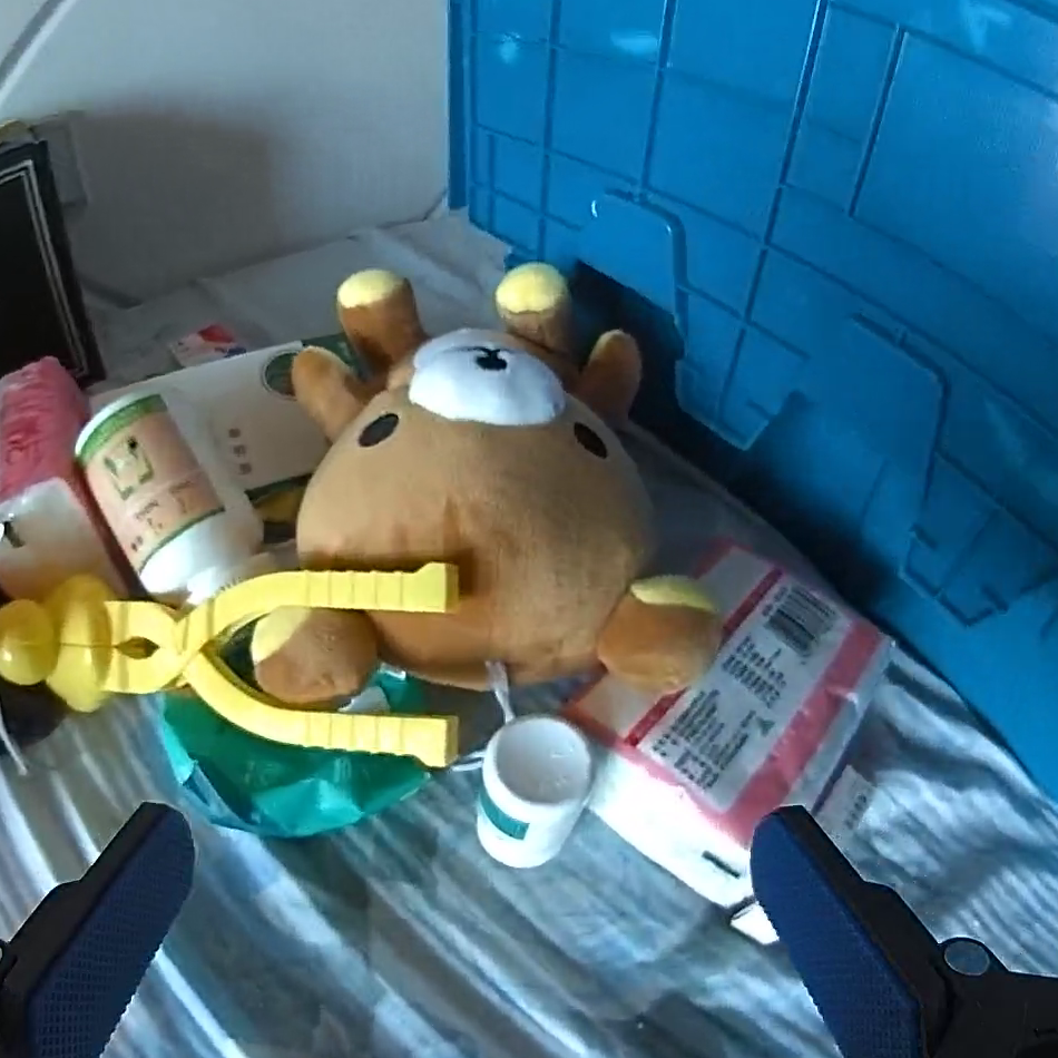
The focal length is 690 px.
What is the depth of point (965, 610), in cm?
20.9
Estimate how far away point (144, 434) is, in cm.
22.6
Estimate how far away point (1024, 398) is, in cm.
15.2
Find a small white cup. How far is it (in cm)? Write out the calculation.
Pixel: (535, 786)
Endpoints: (481, 785), (589, 800)
Span in pixels = √((589 - 481)² + (800 - 785)²) = 109 px
Actual span ≈ 3.1 cm
Distance = focal length · actual span / span in pixels = 690 · 3.1 / 109 = 19.6 cm
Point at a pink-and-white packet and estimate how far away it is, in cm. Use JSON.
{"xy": [740, 716], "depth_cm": 21.2}
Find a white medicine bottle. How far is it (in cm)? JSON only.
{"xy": [156, 497], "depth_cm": 22.4}
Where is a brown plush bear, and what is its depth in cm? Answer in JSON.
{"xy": [486, 507], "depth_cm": 19.0}
